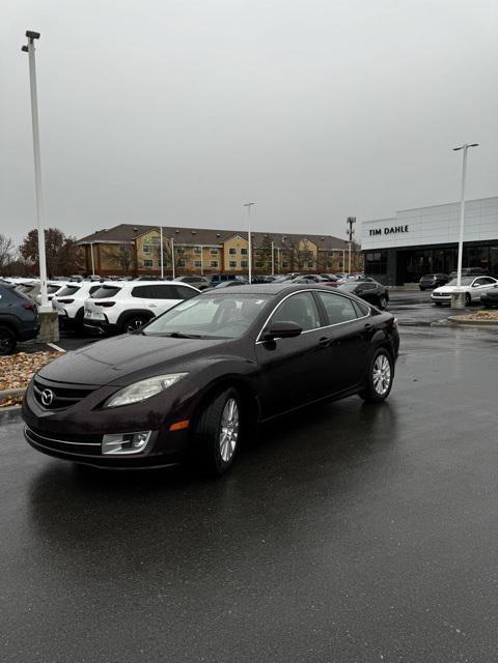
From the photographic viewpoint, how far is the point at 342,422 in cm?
588

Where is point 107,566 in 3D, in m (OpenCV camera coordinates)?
(-0.82, 1.37, 3.03)

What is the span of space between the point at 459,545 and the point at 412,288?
47.5 metres

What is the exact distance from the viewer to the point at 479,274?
39.2 metres

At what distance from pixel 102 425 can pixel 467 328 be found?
14993 mm

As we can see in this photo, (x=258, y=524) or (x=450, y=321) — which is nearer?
(x=258, y=524)

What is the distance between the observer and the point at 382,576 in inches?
114

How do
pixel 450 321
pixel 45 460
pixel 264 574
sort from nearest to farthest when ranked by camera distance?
pixel 264 574
pixel 45 460
pixel 450 321

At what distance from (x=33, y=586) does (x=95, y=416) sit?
47.0 inches

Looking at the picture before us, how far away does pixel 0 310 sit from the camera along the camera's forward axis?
10.7 meters

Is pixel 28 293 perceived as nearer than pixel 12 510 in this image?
No

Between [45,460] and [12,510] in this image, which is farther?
[45,460]

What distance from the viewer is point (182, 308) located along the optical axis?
5.90 metres

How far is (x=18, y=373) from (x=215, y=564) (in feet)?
20.1

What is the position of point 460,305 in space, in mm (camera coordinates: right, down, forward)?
(9802, -1228, 24141)

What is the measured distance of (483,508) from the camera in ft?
12.2

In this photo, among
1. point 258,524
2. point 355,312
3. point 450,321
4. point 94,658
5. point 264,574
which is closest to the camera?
point 94,658

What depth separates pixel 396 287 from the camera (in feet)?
164

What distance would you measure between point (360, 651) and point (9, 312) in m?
10.2

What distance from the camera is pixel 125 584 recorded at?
284 centimetres

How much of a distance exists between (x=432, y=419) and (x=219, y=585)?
12.9 ft

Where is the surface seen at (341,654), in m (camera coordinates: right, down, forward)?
(0.41, 1.43, 2.30)

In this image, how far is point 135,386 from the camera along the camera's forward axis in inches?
153
